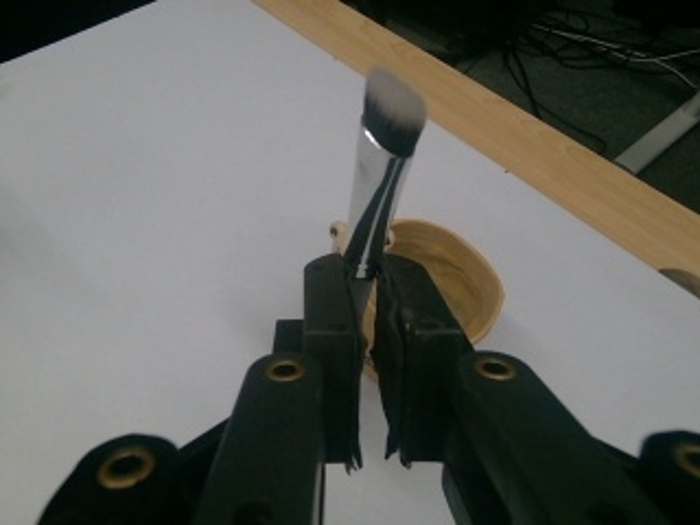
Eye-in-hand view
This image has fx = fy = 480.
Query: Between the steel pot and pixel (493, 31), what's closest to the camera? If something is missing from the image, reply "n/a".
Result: n/a
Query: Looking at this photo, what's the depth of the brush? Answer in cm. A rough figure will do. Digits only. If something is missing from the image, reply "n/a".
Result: 9
